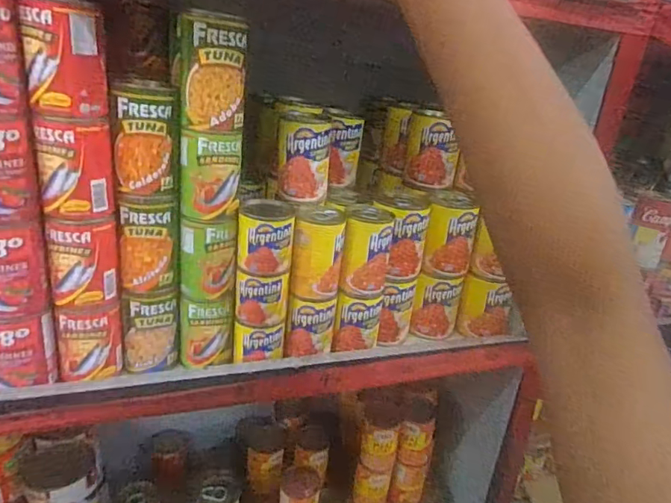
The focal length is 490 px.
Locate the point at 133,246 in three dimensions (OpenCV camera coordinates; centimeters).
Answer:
(-17.8, -0.4, 44.5)

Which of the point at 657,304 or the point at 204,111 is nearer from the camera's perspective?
the point at 204,111

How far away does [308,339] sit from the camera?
0.52 meters

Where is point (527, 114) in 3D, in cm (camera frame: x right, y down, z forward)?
(9.2, -6.5, 22.8)

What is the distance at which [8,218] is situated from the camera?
38.7 centimetres

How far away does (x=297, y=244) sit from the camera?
486mm

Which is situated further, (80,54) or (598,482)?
(80,54)

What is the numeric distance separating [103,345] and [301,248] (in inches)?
7.88

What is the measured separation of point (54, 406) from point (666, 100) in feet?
2.84

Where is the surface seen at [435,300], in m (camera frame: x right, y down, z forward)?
(0.123, 0.060, 0.593)

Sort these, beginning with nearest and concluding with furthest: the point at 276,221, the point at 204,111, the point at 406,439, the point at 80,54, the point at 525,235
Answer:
the point at 525,235 → the point at 80,54 → the point at 204,111 → the point at 276,221 → the point at 406,439

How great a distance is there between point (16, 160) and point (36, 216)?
0.05m

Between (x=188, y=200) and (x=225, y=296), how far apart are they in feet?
0.34

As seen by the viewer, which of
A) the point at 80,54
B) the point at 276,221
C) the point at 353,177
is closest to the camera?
the point at 80,54

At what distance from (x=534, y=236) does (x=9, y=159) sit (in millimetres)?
368

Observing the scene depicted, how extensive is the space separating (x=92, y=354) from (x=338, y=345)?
0.784 feet

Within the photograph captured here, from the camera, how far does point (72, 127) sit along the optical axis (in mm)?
383

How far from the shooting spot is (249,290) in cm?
47.8

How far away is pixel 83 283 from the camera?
0.43 m

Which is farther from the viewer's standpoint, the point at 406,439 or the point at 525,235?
the point at 406,439

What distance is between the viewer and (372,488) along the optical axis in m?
0.69

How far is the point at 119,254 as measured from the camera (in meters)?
0.45

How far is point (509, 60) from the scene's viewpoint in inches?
8.90
